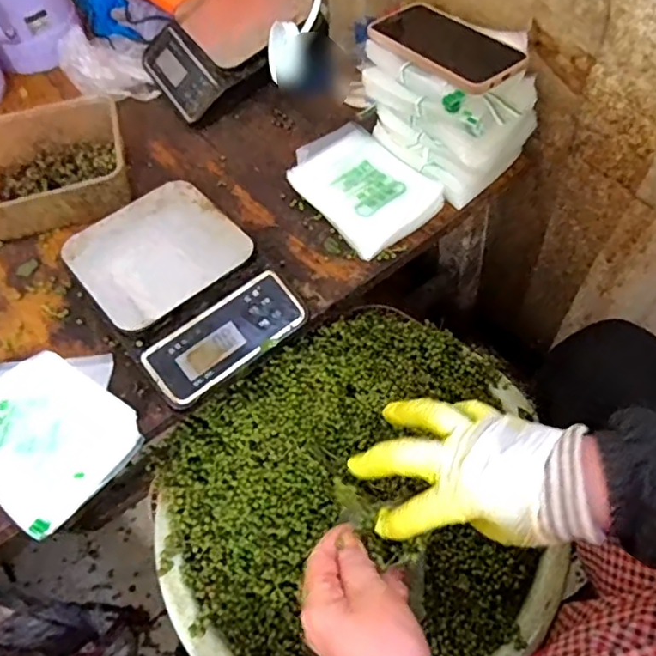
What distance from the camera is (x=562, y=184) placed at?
66.1cm

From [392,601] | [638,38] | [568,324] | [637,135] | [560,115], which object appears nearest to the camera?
[392,601]

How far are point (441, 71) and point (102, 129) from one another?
0.414 metres

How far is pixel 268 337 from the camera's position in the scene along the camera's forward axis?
551 mm

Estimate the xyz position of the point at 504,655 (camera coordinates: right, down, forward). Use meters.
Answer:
(0.146, 0.269, 0.481)

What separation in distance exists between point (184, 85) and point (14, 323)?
355 mm

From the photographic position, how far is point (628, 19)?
1.581 ft

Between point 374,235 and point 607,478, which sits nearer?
point 607,478

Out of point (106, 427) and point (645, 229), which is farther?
point (645, 229)

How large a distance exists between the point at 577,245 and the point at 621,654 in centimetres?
48.6

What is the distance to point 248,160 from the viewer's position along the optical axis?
69.9 centimetres

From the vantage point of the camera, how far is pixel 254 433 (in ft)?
1.840

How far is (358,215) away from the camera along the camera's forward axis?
1.995ft

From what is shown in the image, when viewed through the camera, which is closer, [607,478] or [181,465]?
[607,478]

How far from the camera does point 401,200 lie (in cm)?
61.9

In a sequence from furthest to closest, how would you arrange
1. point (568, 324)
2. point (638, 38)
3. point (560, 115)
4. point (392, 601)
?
point (568, 324) → point (560, 115) → point (638, 38) → point (392, 601)

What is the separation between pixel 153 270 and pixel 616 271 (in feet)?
1.663

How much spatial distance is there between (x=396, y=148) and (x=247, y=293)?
0.819 feet

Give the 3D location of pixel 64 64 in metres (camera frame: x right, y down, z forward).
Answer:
(-0.329, -0.332, 0.755)

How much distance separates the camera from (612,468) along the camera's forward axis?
33.1cm

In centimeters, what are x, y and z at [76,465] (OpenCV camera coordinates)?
(-19.9, 10.9, 49.1)

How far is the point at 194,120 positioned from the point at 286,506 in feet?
1.572

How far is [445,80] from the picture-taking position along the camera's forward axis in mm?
552
